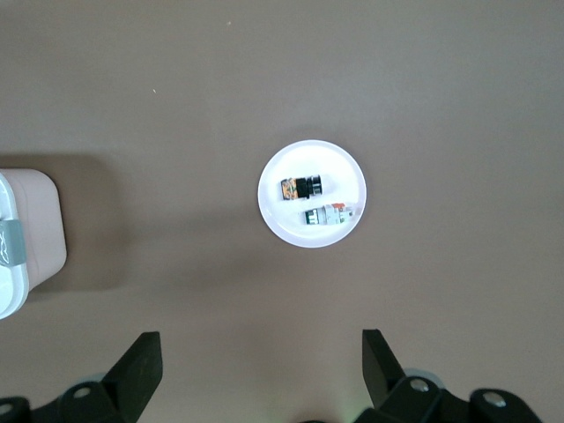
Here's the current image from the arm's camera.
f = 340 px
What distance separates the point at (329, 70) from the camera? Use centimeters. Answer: That's 56 cm.
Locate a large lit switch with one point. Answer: I can't spot any large lit switch.
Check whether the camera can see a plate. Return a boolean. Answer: true
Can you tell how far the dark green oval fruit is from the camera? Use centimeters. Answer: No dark green oval fruit in view, so I can't say.
